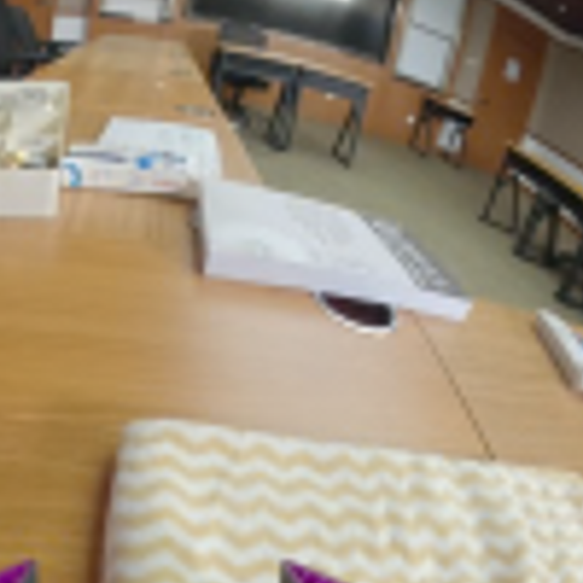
> How far is the point at x=504, y=510 from me, looking through this camera? In inches, please. Tell me briefly.
The distance between the lens and the point at x=504, y=510 is 10.8 in.
> Check whether the distance from the camera to the point at x=475, y=247 is below 200 in. (Y/N)
Y
> Given 6 in, is the point at x=131, y=393 nearer the camera than that? (Y/N)
N
